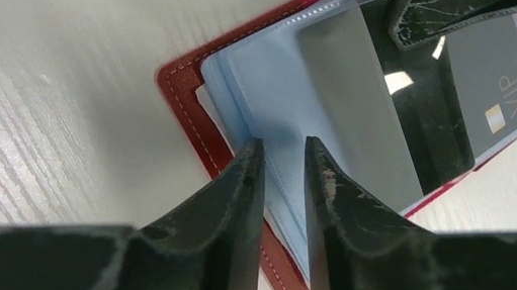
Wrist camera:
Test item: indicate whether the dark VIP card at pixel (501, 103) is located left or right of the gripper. I'd say right.
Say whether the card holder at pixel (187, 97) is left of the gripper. Yep.
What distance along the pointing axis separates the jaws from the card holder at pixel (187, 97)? Still 1.2 centimetres.
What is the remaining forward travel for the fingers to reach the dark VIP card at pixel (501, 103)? 3.6 centimetres.
